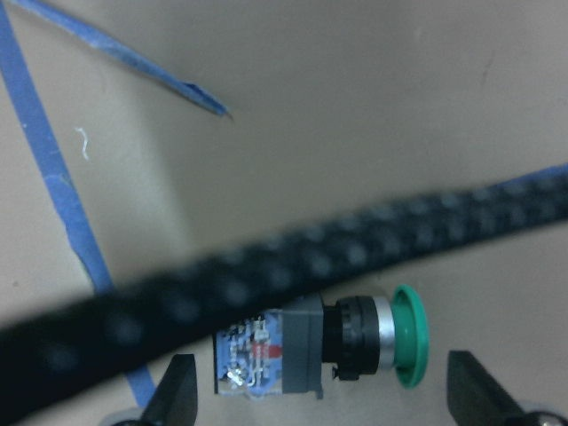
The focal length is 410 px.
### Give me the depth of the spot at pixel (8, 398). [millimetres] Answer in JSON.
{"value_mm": 137}

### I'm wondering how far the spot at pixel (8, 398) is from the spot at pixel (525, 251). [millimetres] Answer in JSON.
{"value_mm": 209}

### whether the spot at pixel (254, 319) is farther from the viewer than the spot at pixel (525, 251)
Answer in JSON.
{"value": false}

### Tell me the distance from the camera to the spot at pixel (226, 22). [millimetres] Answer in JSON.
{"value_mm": 154}

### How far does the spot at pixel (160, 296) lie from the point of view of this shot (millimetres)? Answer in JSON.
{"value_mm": 165}

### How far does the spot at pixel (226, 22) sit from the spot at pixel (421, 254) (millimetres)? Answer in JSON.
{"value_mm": 122}

